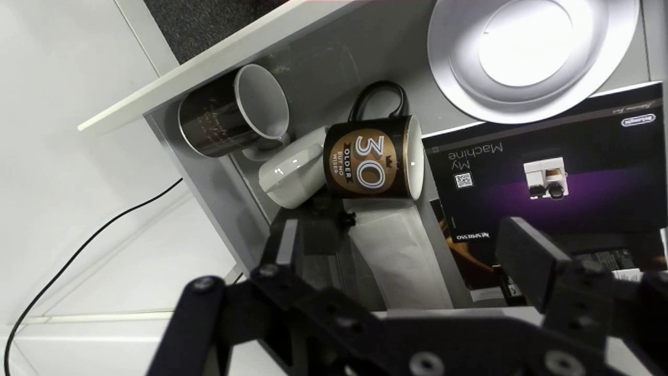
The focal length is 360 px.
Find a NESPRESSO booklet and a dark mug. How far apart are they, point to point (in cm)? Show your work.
NESPRESSO booklet: pixel (564, 171), depth ≈ 36.9 cm
Dark mug: pixel (372, 150), depth ≈ 35.2 cm
Offset in the image plane ≈ 20.2 cm
Depth offset = 36.9 - 35.2 = 1.7 cm
Total distance = √(offset in the image plane² + depth offset²) = √(20.2² + 1.7²) = 20.3 cm
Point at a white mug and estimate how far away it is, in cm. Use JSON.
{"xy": [293, 171], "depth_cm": 41.4}
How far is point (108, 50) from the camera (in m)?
1.090
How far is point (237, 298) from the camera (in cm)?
11.0
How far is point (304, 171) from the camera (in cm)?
41.8
